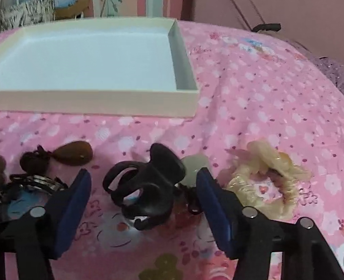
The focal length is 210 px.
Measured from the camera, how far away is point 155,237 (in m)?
0.13

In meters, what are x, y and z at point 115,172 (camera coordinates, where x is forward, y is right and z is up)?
(0.130, -0.036, -0.021)

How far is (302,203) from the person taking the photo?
0.16 m

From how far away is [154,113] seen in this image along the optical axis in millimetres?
209

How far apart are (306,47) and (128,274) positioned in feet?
4.38

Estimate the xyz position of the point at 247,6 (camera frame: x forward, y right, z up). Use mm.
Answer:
(830, 397, 635)

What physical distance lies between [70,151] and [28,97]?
0.272 feet

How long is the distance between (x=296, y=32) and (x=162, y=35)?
39.23 inches

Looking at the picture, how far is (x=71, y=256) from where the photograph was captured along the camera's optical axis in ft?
0.37

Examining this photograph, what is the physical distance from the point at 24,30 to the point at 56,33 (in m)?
0.08

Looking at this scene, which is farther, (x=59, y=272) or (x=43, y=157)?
(x=43, y=157)

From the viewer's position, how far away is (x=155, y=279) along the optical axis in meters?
0.11

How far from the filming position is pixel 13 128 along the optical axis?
17.9cm

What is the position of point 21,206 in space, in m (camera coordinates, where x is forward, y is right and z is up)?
(0.128, -0.115, -0.057)

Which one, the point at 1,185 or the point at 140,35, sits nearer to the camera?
the point at 1,185

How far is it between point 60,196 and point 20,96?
0.16 m

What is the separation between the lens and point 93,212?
13.9 cm

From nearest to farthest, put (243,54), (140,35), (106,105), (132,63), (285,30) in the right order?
(106,105) → (132,63) → (243,54) → (140,35) → (285,30)

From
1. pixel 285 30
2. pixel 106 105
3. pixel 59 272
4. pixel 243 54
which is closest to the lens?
pixel 59 272

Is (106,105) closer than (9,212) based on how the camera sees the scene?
No

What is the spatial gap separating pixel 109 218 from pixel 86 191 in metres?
0.05

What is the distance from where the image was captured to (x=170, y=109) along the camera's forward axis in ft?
0.68

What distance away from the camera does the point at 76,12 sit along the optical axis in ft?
2.54
